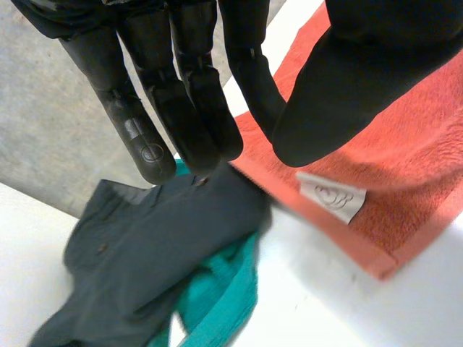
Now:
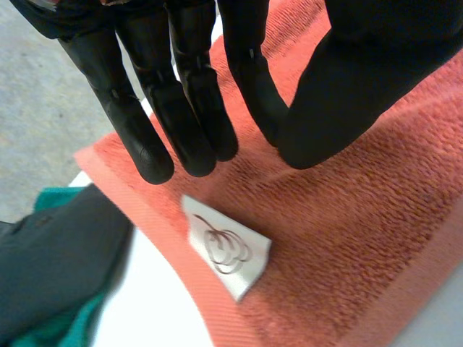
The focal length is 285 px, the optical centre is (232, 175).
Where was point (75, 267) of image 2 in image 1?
[241, 211]
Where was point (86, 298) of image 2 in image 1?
[251, 231]
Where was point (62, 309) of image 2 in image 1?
[238, 238]
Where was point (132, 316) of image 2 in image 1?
[290, 243]
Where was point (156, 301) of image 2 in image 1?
[309, 231]
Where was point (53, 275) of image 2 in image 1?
[228, 215]
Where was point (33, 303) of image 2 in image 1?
[222, 232]
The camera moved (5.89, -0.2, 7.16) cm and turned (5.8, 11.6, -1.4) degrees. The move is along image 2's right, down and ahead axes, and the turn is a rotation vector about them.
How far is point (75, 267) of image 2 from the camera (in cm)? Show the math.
Same point in image 1: (241, 211)
Lens distortion: small
With the camera's turn undone = (241, 211) rotated by (-5.8, -11.6, 1.4) degrees = (181, 241)
Shift in x = 181 - 75 = 106 px
Pixels from centre = 181 - 232 = -51 px
Depth = (focal length * move right - pixels from centre * move ahead) / shift = (285 * 5.89 - (-51) * 7.16) / 106 = (1678.65 - (-365.16)) / 106 = 2043.81 / 106 = 19.3 cm
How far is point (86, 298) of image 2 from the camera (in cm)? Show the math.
Same point in image 1: (251, 231)
Lens distortion: small
With the camera's turn undone = (251, 231) rotated by (-5.8, -11.6, 1.4) degrees = (191, 262)
Shift in x = 191 - 86 = 105 px
Pixels from centre = 191 - 232 = -41 px
Depth = (focal length * move right - pixels from centre * move ahead) / shift = (285 * 5.89 - (-41) * 7.16) / 105 = (1678.65 - (-293.56)) / 105 = 1972.21 / 105 = 18.8 cm
